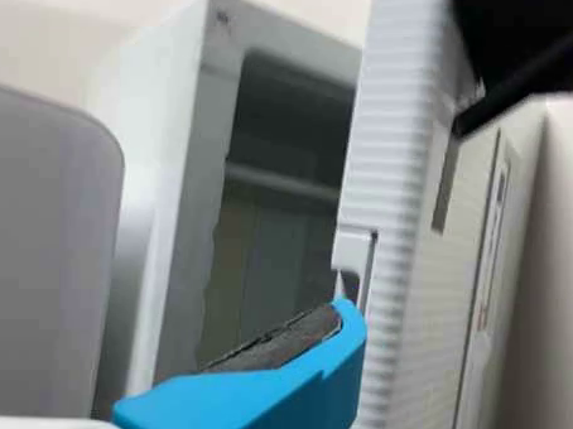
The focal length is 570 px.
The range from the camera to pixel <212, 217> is 35.5 centimetres.
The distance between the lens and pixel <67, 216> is 31.7 centimetres.
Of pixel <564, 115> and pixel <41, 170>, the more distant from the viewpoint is pixel <564, 115>.
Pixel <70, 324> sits 31.7 centimetres from the camera.
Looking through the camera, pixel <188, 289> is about 34.8 centimetres away.
